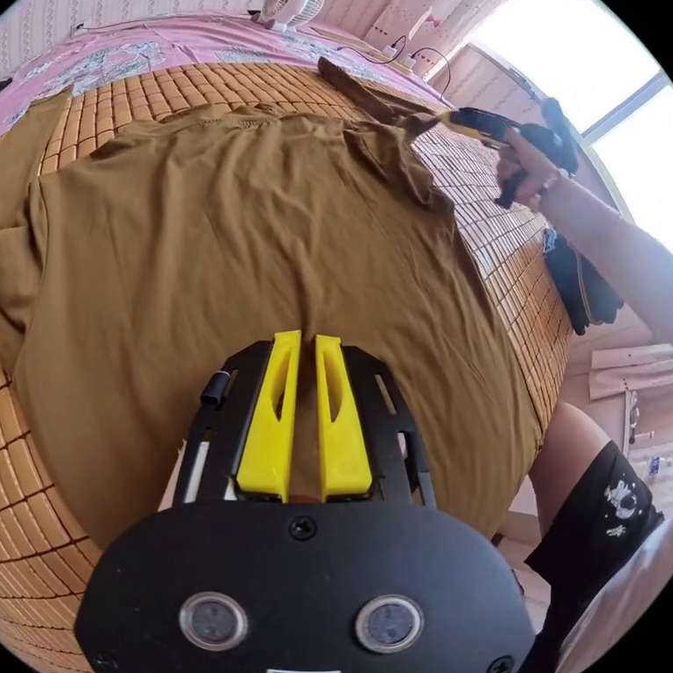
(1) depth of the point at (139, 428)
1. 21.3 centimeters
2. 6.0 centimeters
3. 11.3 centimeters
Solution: 3.
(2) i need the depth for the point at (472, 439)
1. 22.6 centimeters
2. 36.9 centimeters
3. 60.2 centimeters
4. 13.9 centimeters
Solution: 1.
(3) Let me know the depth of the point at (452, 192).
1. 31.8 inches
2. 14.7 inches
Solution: 2.
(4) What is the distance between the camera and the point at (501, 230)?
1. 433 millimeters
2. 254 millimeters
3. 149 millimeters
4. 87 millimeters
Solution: 1.
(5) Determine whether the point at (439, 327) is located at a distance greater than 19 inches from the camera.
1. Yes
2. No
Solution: 2.
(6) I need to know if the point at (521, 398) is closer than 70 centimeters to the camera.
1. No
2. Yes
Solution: 2.
